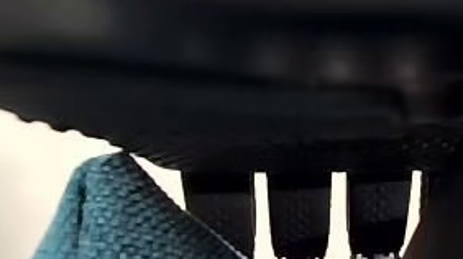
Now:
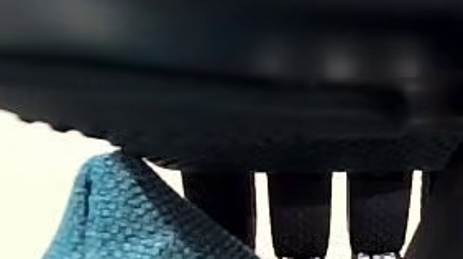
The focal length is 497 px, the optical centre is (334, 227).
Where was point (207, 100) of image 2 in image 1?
on the gripper
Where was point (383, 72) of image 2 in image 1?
on the gripper
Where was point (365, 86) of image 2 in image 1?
on the gripper
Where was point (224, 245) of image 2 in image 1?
on the gripper
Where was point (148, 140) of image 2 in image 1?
on the gripper
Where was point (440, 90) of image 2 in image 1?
on the gripper
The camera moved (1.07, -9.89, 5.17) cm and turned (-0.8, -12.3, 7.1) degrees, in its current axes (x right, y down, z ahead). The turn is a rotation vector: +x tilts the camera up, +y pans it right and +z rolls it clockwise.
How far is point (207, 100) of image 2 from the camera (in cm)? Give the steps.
Same point in image 1: it moves with the camera, so can't triangulate
Estimated depth ≈ 6.3 cm
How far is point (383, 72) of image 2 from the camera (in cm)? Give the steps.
Same point in image 1: it moves with the camera, so can't triangulate
Estimated depth ≈ 5.9 cm
